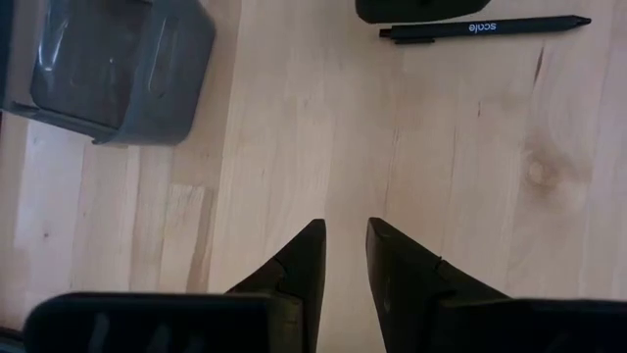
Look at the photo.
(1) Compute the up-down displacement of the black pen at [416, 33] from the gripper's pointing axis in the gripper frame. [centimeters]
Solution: 7.7 up
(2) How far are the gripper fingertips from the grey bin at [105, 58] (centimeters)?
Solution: 30.3
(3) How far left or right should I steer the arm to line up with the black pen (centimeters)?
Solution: 6.5 to the right
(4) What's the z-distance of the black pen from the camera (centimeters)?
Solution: 23.7
